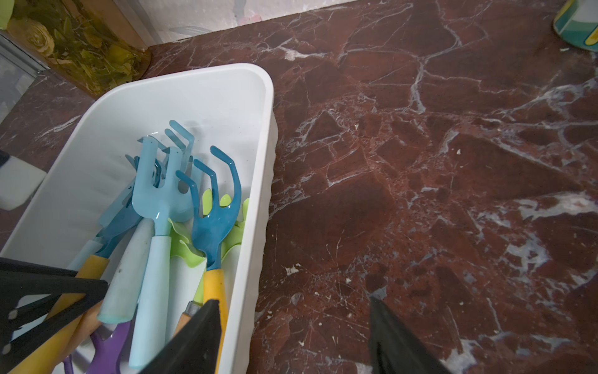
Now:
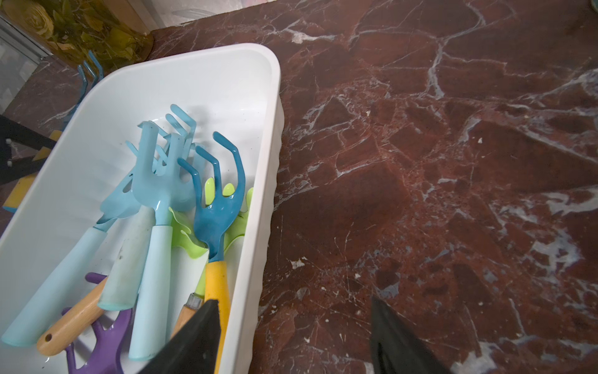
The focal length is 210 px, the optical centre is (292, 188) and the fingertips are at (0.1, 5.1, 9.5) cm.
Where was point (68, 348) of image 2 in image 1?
[66, 360]
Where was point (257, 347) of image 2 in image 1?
[254, 352]
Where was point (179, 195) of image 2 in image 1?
[178, 206]
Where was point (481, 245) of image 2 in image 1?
[461, 249]
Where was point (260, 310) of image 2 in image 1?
[257, 316]
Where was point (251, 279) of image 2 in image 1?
[248, 285]
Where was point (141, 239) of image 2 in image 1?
[140, 252]
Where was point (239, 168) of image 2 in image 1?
[236, 180]
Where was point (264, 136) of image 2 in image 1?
[259, 148]
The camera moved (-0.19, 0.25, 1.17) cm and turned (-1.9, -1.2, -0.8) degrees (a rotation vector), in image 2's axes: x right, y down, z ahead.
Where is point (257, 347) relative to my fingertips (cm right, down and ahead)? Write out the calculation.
Match in image 1: (254, 352)
Lens distortion: small
With the camera's turn undone = (254, 352) rotated by (1.9, 1.2, 0.8) degrees = (257, 340)
Disparity in y = 340 - 347 = -7 px, too small to triangulate
Estimated depth ≈ 17.3 cm
Right of the camera ≈ -2.9 cm
Down from the camera ≈ 12.2 cm
From the fingertips = (right, down, depth) - fingertips = (-2.9, 12.2, 17.3) - (0.1, 5.1, 9.5) = (-3.0, 7.1, 7.8) cm
If I closed now, would that point be between the fingertips? no
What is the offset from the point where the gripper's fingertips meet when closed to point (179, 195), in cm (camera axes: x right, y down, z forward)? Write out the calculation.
Match in image 1: (178, 206)
Lens distortion: small
With the camera's turn undone = (178, 206) rotated by (1.9, 1.2, 0.8) degrees = (184, 197)
Disparity in x = 184 - 179 = 5 px, too small to triangulate
Estimated depth ≈ 21.3 cm
Right of the camera = (x - centre x) * depth / focal length = (179 - 292) * 21.3 / 210 = -11.5 cm
Down from the camera = (y - centre y) * depth / focal length = (195 - 188) * 21.3 / 210 = 0.7 cm
From the fingertips = (right, down, depth) - fingertips = (-11.5, 0.7, 21.3) - (0.1, 5.1, 9.5) = (-11.6, -4.4, 11.8) cm
If I closed now, would that point be between the fingertips? no
